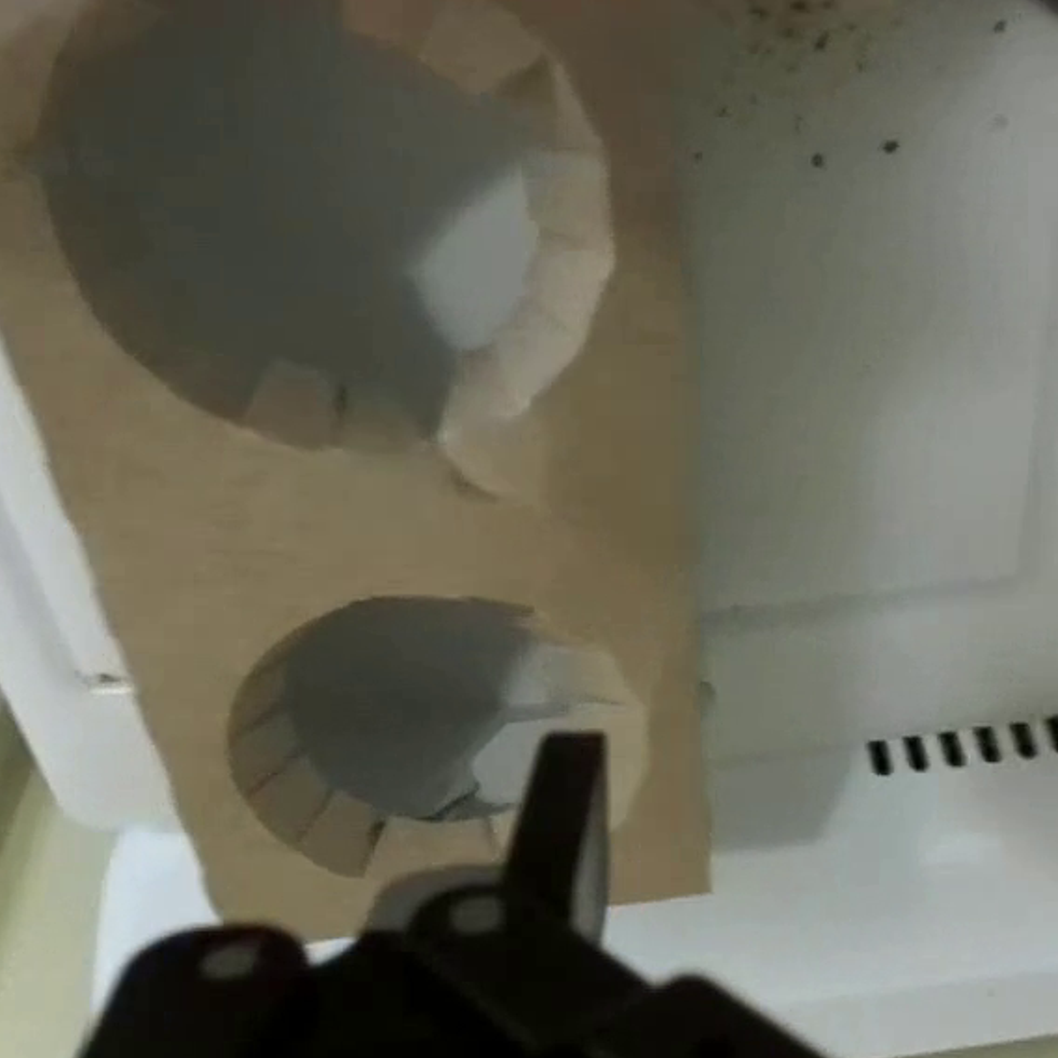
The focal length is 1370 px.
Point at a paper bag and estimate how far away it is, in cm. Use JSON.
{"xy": [315, 170], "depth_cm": 26.2}
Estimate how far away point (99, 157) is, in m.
0.21
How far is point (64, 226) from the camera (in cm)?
20.3
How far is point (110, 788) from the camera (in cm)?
36.6
